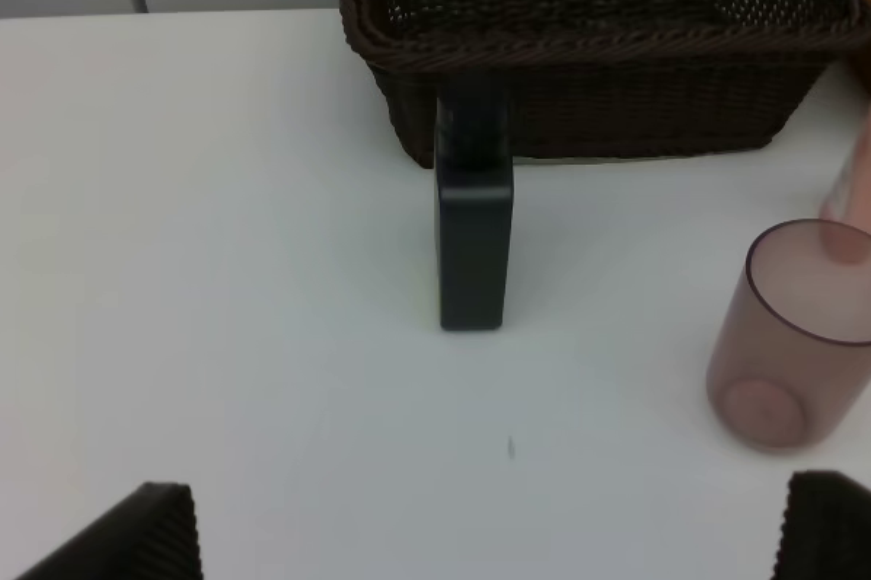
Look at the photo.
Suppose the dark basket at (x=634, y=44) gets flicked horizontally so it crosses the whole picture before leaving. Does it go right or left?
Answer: left
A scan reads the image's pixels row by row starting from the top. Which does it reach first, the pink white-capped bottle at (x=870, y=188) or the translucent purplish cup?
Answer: the pink white-capped bottle
